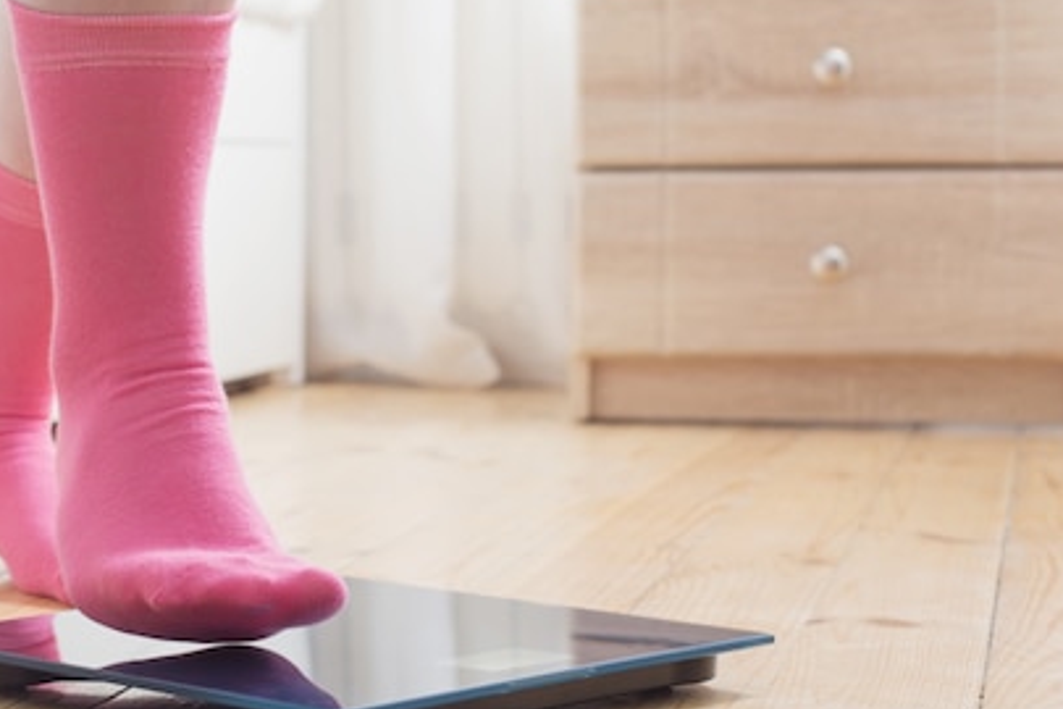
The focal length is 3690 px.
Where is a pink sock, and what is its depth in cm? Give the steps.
Position in the image: (148, 334)
Opposite edges: (101, 19), (190, 639)
Size in the image = √((190 − 101)² + (639 − 19)²) = 626 px
Physical size ≈ 29.0 cm
Distance from the camera = focal length × physical size ÷ size in the image = 3690 × 29.0 ÷ 626 = 170.9 cm
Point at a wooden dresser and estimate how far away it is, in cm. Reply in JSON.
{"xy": [841, 185], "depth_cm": 285.9}
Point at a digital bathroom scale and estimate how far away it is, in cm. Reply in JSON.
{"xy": [363, 660], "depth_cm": 166.4}
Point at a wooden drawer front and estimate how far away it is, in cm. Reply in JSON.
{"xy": [891, 90], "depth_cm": 284.0}
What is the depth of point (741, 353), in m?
2.90
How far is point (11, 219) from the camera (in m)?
1.98
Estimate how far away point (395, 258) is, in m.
3.39
